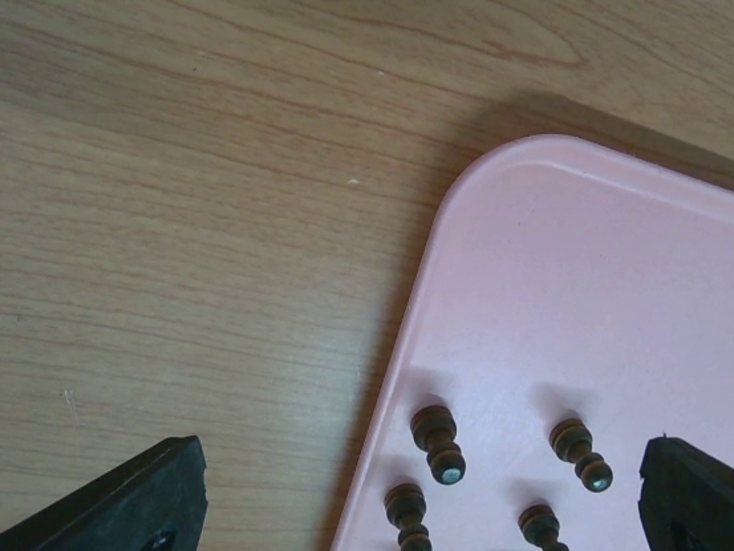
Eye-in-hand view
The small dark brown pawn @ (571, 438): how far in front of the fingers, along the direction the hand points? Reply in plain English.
The remaining forward travel before the fingers are even with the small dark brown pawn @ (571, 438) is 80 mm.
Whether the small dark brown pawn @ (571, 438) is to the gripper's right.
yes
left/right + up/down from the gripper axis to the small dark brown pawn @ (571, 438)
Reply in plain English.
Aligning the claw with the small dark brown pawn @ (571, 438) in the gripper frame takes 55 mm right and 63 mm down.
